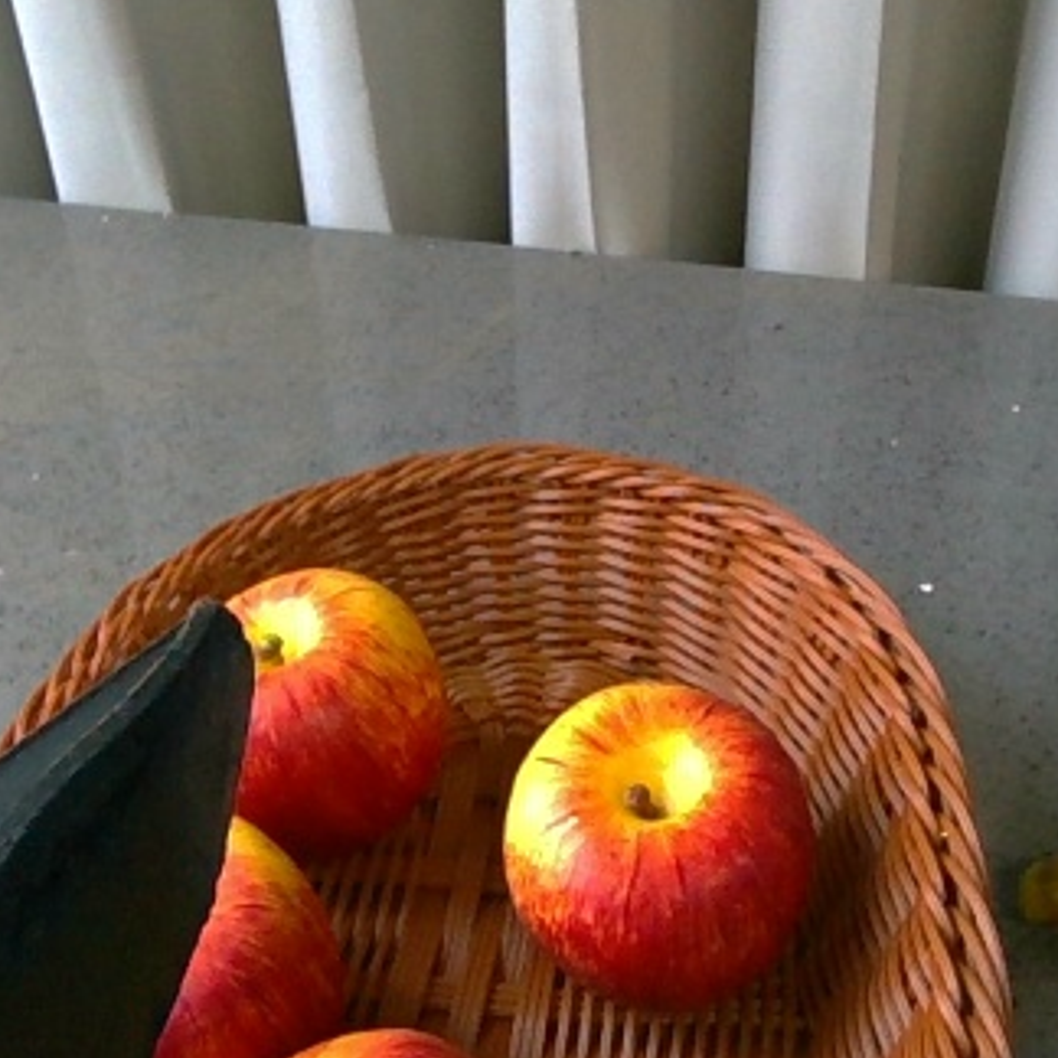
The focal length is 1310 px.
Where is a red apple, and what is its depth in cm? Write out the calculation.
Pixel: (661, 834)
Edges: (588, 985), (730, 702)
Span in the image = sqrt((730 - 588)^2 + (985 - 702)^2) = 317 px
Actual span: about 6.9 cm
Distance from the camera = focal length * actual span / span in the image = 1310 * 6.9 / 317 = 28.5 cm
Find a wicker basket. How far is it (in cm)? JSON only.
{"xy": [560, 569], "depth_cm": 41.9}
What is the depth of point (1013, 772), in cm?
40.7
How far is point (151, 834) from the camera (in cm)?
8.3
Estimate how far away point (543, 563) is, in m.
0.418
